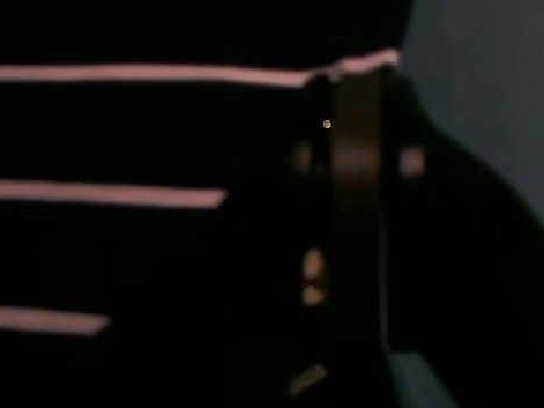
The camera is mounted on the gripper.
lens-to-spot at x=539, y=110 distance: 14 cm.
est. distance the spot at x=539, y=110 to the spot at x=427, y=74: 3 cm.
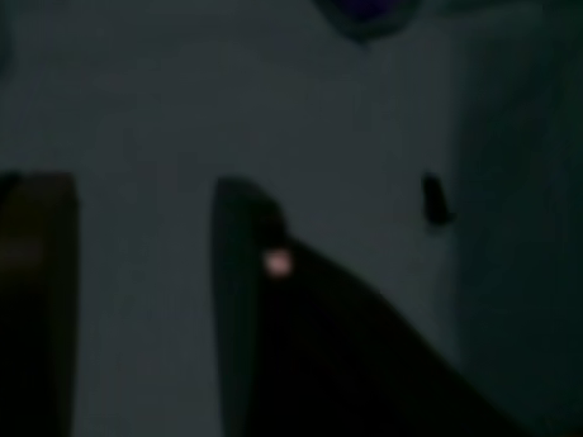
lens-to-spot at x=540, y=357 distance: 29 cm.
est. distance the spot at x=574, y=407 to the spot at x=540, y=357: 3 cm.
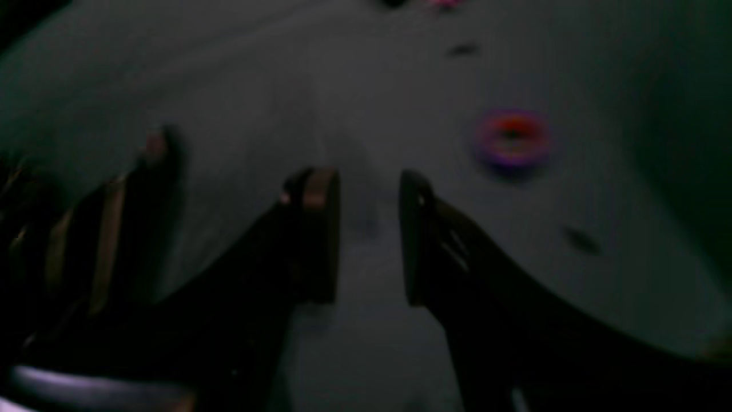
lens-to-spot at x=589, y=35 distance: 27 cm.
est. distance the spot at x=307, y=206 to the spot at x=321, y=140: 18 cm.
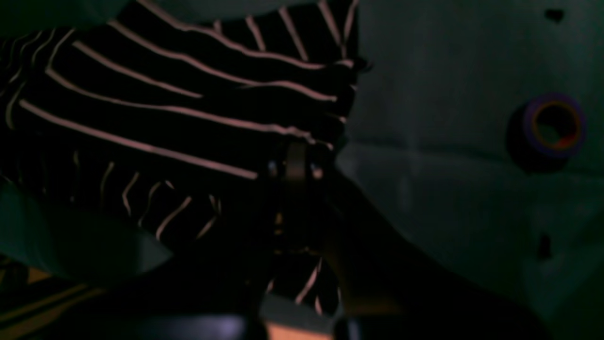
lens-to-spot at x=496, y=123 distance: 20 cm.
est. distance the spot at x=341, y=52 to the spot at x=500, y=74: 13 cm.
